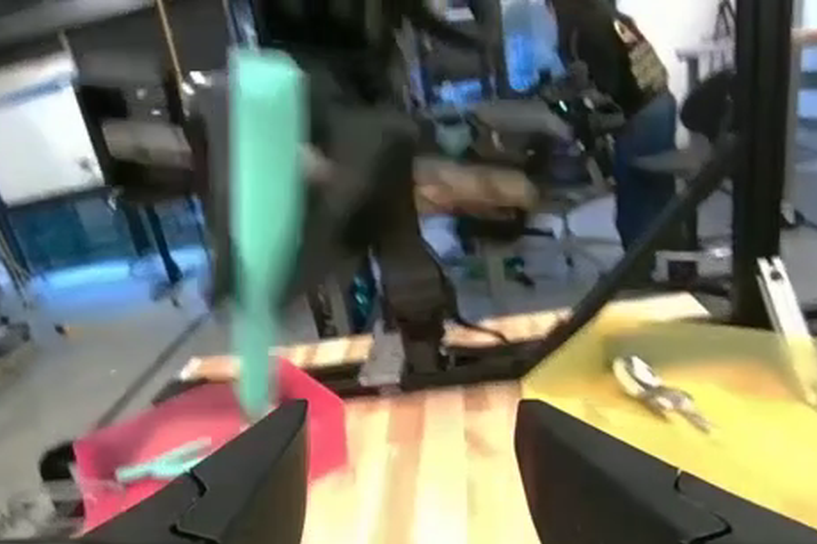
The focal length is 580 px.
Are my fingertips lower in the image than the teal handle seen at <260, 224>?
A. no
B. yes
B. yes
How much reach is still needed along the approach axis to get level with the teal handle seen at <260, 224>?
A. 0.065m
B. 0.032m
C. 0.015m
A. 0.065m
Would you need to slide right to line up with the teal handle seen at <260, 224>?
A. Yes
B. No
B. No
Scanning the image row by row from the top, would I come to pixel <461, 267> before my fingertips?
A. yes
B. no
A. yes
